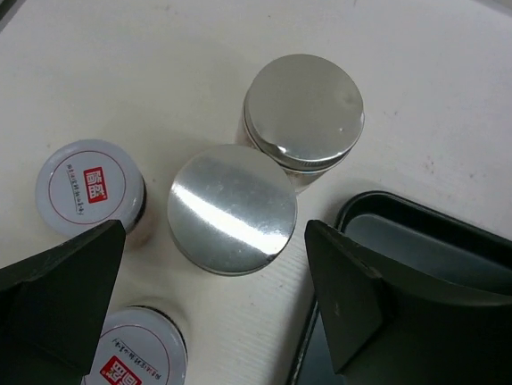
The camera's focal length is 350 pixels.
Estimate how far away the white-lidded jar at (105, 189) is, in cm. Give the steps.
Actual span ≈ 6.3 cm
Opposite edges: (37, 184), (146, 193)
Span in pixels = √((146 - 37)² + (193 - 184)²) = 109 px
Depth = focal length · actual span / span in pixels = 350 · 6.3 / 109 = 20.2 cm
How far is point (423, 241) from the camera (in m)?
0.309
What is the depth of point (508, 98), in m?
0.352
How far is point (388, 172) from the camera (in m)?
0.323
